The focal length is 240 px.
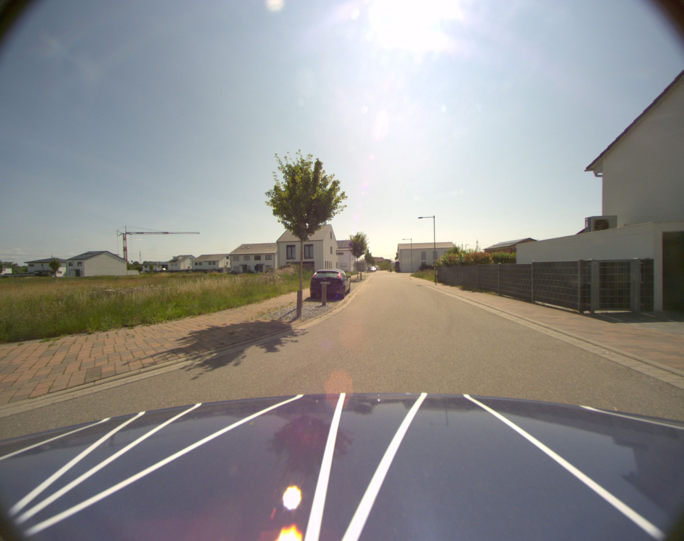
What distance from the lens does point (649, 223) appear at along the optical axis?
9052mm

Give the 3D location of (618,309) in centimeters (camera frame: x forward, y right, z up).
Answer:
(650, 745, -98)

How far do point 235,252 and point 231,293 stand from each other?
6396 centimetres

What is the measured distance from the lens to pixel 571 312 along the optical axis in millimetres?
7004

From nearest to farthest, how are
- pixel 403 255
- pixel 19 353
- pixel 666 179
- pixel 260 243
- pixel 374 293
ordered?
pixel 19 353 → pixel 666 179 → pixel 374 293 → pixel 403 255 → pixel 260 243

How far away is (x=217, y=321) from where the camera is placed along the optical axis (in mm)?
7666

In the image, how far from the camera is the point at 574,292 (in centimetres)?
681

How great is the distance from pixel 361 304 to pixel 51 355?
916 centimetres

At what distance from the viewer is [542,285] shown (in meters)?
8.30

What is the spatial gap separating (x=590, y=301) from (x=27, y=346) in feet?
45.4

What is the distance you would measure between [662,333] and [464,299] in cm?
607

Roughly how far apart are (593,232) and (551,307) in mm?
4933

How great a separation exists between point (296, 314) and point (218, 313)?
132 inches

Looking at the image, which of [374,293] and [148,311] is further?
[374,293]

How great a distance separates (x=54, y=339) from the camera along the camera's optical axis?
5599 mm

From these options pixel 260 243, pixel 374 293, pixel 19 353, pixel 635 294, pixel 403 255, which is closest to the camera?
pixel 19 353

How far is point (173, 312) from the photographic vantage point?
8.18 metres

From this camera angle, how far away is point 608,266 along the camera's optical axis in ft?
21.3

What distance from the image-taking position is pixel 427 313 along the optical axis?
844 centimetres

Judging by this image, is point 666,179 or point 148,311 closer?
point 148,311

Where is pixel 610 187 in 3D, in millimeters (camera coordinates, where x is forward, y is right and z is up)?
(10488, 11665, 3742)

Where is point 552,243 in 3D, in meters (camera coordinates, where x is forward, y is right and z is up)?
(9.93, 8.64, 1.20)

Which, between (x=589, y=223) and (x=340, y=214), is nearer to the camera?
(x=340, y=214)
